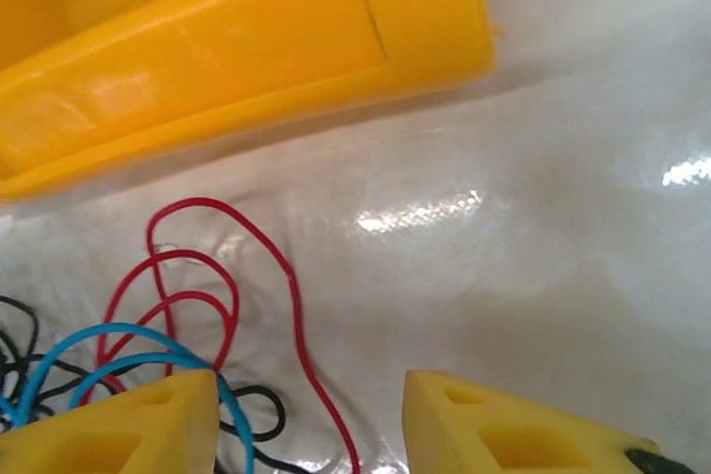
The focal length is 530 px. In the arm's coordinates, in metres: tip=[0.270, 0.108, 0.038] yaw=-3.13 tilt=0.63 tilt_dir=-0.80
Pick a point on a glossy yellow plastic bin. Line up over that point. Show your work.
Glossy yellow plastic bin: pixel (215, 44)
Going straight down, the gripper lands at: (366, 353)
Offset right in the image ≈ -0.011 m
Offset up in the image ≈ 0.060 m
Image right, in the arm's axes = (cos(yaw), sin(yaw)) = (cos(-3.13), sin(-3.13)) = (-1.000, -0.012)
Image up, in the arm's axes = (-sin(yaw), cos(yaw)) = (0.012, -1.000)
Move = offset right * image right + offset up * image up = -0.011 * (-1.000, -0.012) + 0.060 * (0.012, -1.000) = (0.012, -0.060) m
Goal = tip + move = (0.270, 0.108) + (0.012, -0.060) = (0.282, 0.048) m
Distance to move = sqrt(0.012^2 + (-0.060)^2) = 0.061 m
Lined up already (within 0.02 m)? 0.061 >= 0.02, so no
